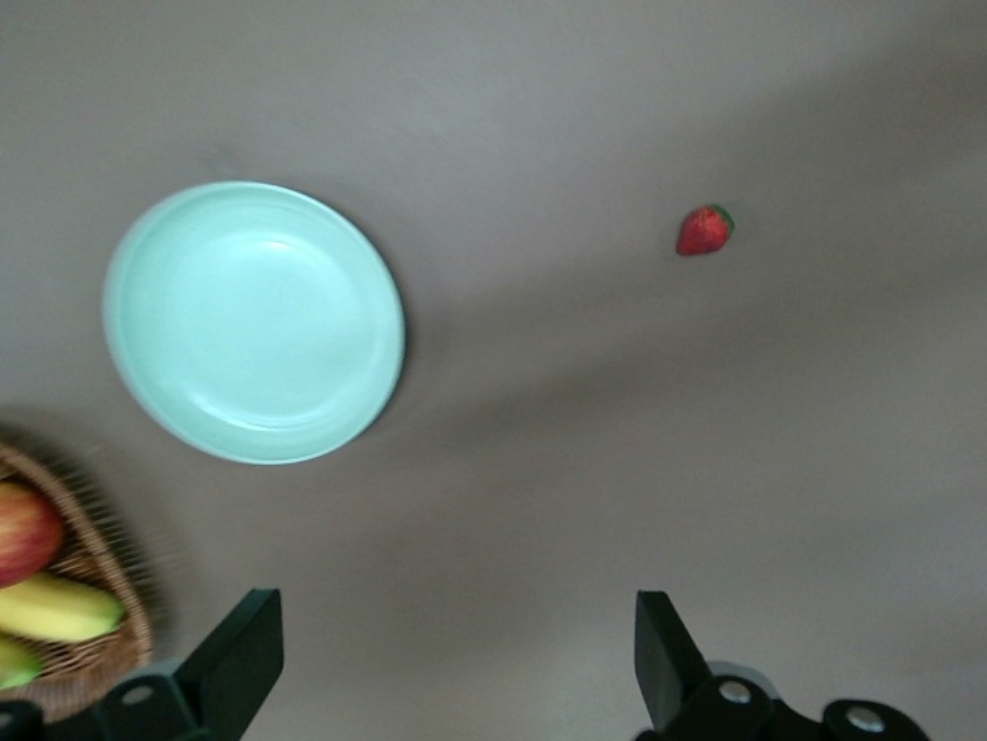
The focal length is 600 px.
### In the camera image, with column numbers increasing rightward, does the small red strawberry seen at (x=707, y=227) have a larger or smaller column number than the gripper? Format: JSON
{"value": "larger"}

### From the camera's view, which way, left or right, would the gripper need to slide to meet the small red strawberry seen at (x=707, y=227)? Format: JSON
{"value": "right"}

